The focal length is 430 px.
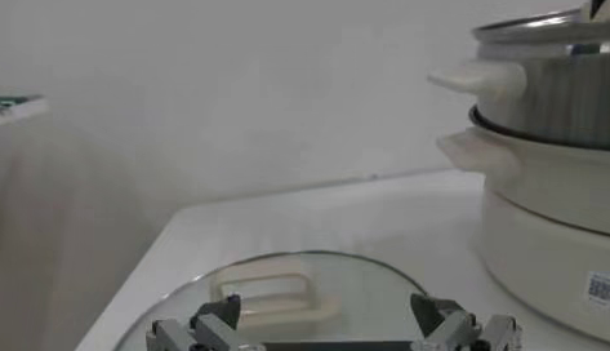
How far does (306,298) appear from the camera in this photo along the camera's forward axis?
332mm

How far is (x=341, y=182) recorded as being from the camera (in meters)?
0.701

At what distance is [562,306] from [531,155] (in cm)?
11.5

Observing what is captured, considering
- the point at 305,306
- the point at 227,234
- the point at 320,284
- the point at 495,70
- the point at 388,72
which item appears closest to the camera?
the point at 495,70

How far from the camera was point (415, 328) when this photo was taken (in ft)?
1.115

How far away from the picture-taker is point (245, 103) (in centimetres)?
66.0

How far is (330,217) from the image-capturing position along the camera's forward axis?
580mm

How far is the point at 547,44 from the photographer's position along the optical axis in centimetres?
26.7

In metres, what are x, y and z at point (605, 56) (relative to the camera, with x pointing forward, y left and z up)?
(0.240, -0.168, 0.066)

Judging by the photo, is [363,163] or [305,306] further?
[363,163]

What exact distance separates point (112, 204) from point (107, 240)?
0.230ft

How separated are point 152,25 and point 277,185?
0.988 ft

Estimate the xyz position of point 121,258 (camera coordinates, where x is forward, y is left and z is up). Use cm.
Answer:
(73.8, 32.4, -14.7)

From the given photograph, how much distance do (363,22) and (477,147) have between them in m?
0.359

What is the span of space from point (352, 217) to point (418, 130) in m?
0.202

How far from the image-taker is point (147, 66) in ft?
2.098

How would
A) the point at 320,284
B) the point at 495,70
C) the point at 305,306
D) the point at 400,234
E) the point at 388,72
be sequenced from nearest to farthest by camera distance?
1. the point at 495,70
2. the point at 305,306
3. the point at 320,284
4. the point at 400,234
5. the point at 388,72

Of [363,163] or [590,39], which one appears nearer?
[590,39]

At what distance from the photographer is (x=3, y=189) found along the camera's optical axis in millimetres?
694

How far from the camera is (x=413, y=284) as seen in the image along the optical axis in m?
0.396

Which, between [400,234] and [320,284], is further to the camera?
[400,234]

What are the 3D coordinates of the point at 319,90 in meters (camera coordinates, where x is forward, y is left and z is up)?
(0.655, -0.022, 0.127)

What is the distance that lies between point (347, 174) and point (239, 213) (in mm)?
189
